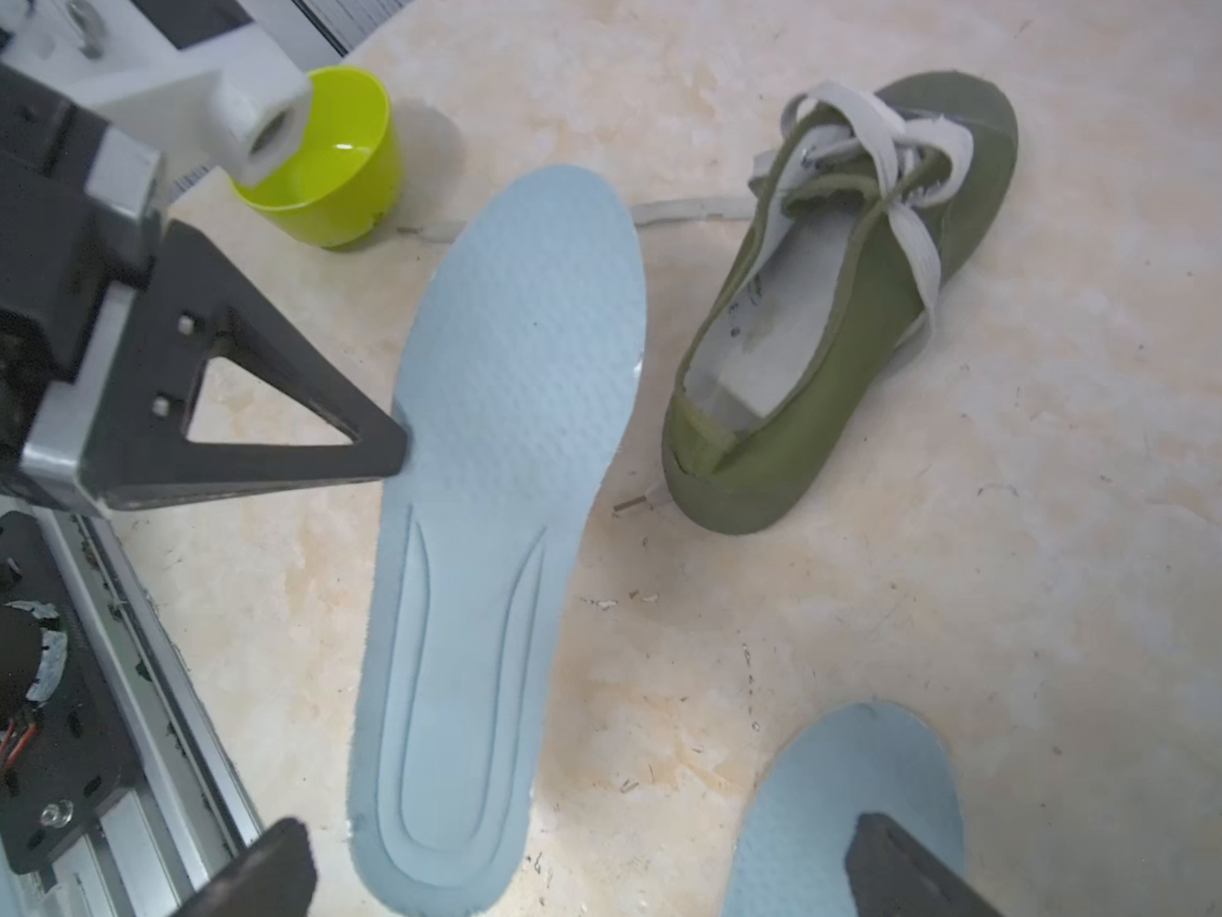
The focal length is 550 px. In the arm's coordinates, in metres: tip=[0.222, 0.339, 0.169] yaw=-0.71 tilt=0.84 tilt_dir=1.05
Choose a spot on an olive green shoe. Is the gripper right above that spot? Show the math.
Olive green shoe: pixel (889, 171)
Where the gripper would land: (658, 765)
Gap right in the picture: about 0.101 m
Gap up in the picture: about 0.198 m
Picture right, in the arm's axes = (cos(yaw), sin(yaw)) = (cos(-0.71), sin(-0.71)) = (0.758, -0.652)
Picture up, in the arm's axes = (-sin(yaw), cos(yaw)) = (0.652, 0.758)
Move = gap right * picture right + gap up * picture up = 0.101 * (0.758, -0.652) + 0.198 * (0.652, 0.758) = (0.206, 0.084) m
Goal = tip + move = (0.222, 0.339) + (0.206, 0.084) = (0.428, 0.423) m
Length of the move = sqrt(0.206^2 + 0.084^2) = 0.222 m
Lined up (within 0.02 m)? 0.222 >= 0.02, so no
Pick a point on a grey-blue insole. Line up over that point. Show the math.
Grey-blue insole: pixel (519, 372)
Where the gripper would land: (658, 765)
Gap right in the picture: about -0.028 m
Gap up in the picture: about 0.106 m
Picture right, in the arm's axes = (cos(yaw), sin(yaw)) = (cos(-0.71), sin(-0.71)) = (0.758, -0.652)
Picture up, in the arm's axes = (-sin(yaw), cos(yaw)) = (0.652, 0.758)
Move = gap right * picture right + gap up * picture up = -0.028 * (0.758, -0.652) + 0.106 * (0.652, 0.758) = (0.048, 0.099) m
Goal = tip + move = (0.222, 0.339) + (0.048, 0.099) = (0.270, 0.438) m
Length of the move = sqrt(0.048^2 + 0.099^2) = 0.110 m
Lined up already (within 0.02 m)? 0.110 >= 0.02, so no
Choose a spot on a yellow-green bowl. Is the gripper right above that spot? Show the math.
Yellow-green bowl: pixel (328, 195)
Where the gripper would land: (658, 765)
Gap right in the picture: about -0.179 m
Gap up in the picture: about 0.287 m
Picture right, in the arm's axes = (cos(yaw), sin(yaw)) = (cos(-0.71), sin(-0.71)) = (0.758, -0.652)
Picture up, in the arm's axes = (-sin(yaw), cos(yaw)) = (0.652, 0.758)
Move = gap right * picture right + gap up * picture up = -0.179 * (0.758, -0.652) + 0.287 * (0.652, 0.758) = (0.051, 0.334) m
Goal = tip + move = (0.222, 0.339) + (0.051, 0.334) = (0.273, 0.673) m
Length of the move = sqrt(0.051^2 + 0.334^2) = 0.338 m
Lined up (within 0.02 m)? 0.338 >= 0.02, so no
